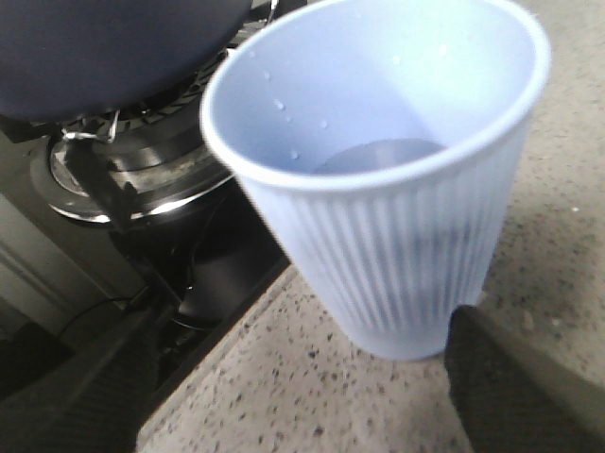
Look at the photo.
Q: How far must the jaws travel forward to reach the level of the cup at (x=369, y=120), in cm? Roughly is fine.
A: approx. 6 cm
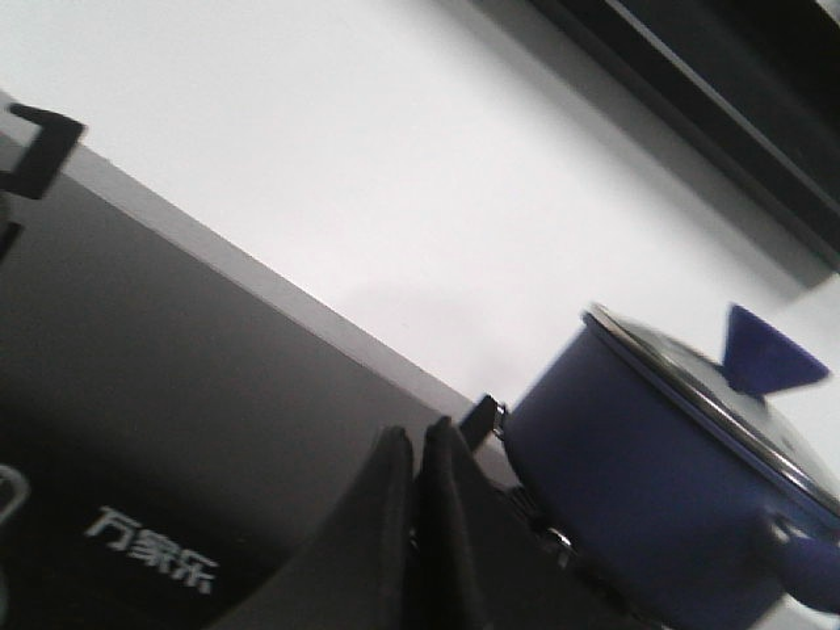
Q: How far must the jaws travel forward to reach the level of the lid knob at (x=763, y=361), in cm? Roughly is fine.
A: approx. 19 cm
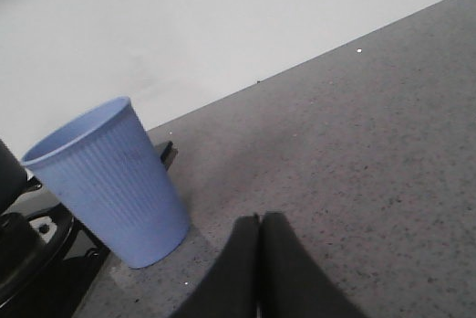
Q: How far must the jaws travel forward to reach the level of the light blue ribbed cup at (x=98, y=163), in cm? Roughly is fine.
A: approx. 16 cm
